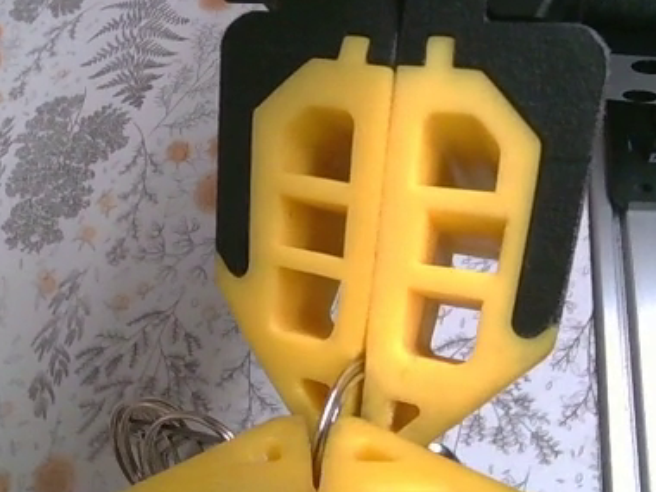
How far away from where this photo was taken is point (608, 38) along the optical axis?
0.119 m

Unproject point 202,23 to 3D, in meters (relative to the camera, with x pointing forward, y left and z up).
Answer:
(0.590, 0.113, 0.200)

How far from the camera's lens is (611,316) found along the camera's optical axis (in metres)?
0.403

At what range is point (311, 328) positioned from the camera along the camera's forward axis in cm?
11.1

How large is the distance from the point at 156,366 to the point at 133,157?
0.178 meters

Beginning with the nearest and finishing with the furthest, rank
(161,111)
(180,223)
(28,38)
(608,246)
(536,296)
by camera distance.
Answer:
(536,296) < (608,246) < (180,223) < (161,111) < (28,38)

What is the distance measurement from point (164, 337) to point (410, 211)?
381 millimetres

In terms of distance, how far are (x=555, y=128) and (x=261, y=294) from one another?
0.159ft

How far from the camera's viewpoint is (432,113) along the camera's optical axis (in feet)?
0.291

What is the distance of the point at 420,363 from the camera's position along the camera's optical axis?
3.81 inches

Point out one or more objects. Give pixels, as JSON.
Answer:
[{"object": "keyring", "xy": [342, 408]}]

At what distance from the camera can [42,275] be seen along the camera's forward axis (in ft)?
1.603

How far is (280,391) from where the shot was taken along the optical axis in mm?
107

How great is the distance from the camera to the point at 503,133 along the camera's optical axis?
8.7 centimetres

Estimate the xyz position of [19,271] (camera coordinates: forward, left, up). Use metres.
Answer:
(0.494, 0.230, -0.019)

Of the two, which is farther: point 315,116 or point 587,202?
point 587,202

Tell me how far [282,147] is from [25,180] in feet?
1.648

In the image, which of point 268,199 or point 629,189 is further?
point 629,189
